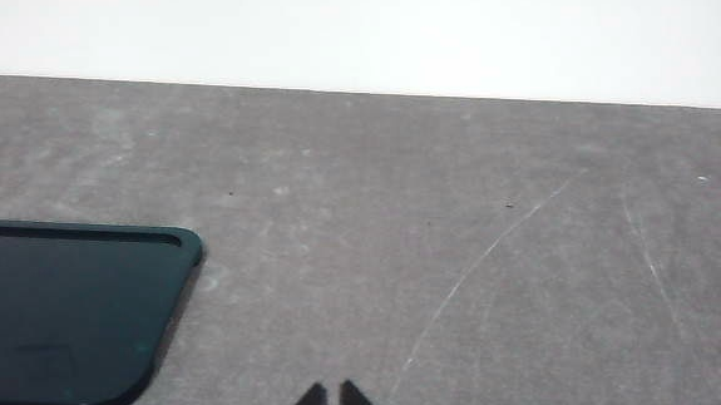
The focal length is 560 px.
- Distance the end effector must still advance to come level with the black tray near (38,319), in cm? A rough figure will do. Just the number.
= 18
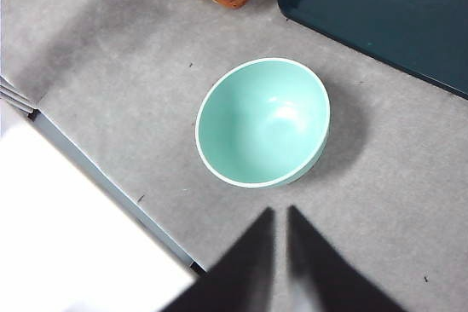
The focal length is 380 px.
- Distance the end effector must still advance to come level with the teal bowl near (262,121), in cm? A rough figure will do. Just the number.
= 26
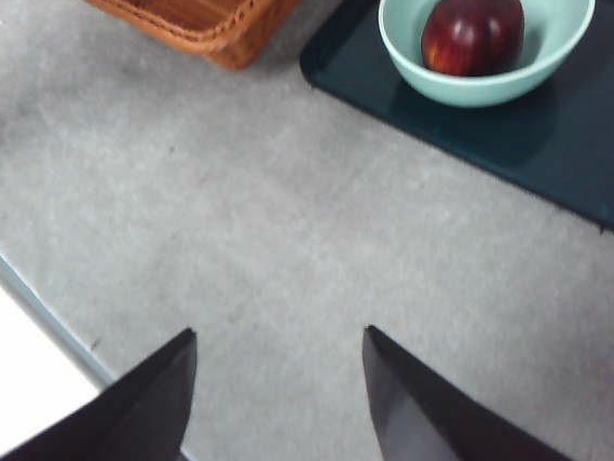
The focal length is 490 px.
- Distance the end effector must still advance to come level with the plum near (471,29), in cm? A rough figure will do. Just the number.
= 21
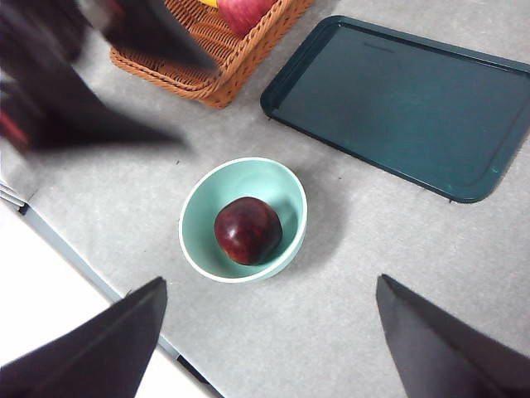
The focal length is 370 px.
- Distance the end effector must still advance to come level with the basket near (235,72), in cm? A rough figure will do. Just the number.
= 35
